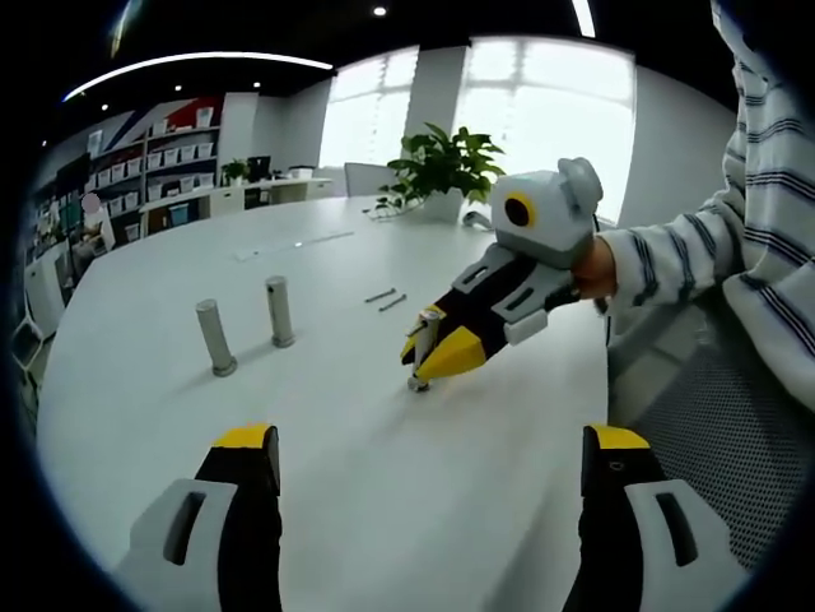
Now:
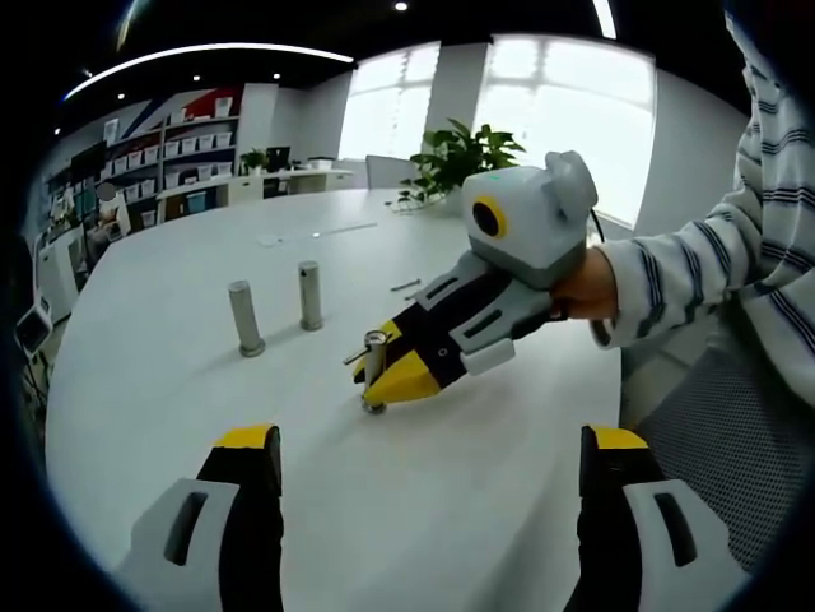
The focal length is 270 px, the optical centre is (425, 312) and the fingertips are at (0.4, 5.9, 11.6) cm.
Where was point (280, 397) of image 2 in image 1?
[256, 412]
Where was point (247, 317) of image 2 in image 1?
[217, 337]
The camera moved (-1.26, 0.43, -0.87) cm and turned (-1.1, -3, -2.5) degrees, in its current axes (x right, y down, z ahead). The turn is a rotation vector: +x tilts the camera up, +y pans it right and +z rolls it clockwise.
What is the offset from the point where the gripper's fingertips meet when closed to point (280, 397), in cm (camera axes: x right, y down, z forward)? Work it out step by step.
Match in image 1: (256, 412)
Lens distortion: too large to triangulate
Depth by eye ≈ 17.5 cm
Right of the camera ≈ -10.9 cm
Down from the camera ≈ 6.4 cm
Offset = (right, down, depth) - fingertips = (-10.9, 6.4, 17.5) - (0.4, 5.9, 11.6) = (-11.3, 0.5, 5.9) cm
Between the fingers? no
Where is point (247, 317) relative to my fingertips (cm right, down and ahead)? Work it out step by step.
Match in image 1: (217, 337)
Lens distortion: too large to triangulate
Depth by eye ≈ 18.8 cm
Right of the camera ≈ -14.7 cm
Down from the camera ≈ 0.5 cm
Offset = (right, down, depth) - fingertips = (-14.7, 0.5, 18.8) - (0.4, 5.9, 11.6) = (-15.1, -5.4, 7.2) cm
Between the fingers? no
